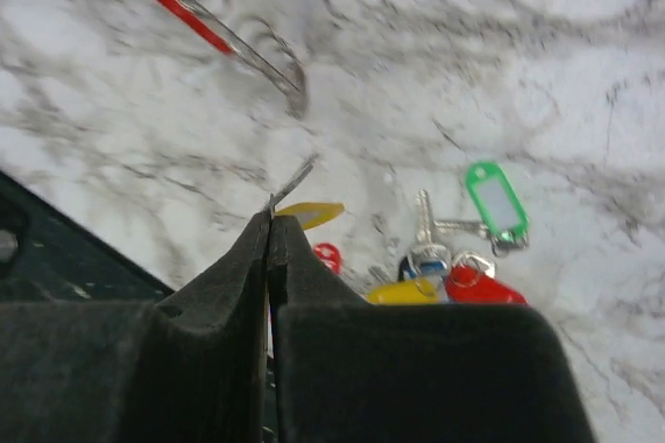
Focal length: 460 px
Input: To reach the green tag in this image, which way should the yellow key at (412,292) go vertically?
Output: up
Input: The camera is staying still. Which way should the green tag move so it's centred from side to side in the photo?
Output: left
Input: Is the green tag narrow enough for fingers limited to a 1 cm opening?
Output: no
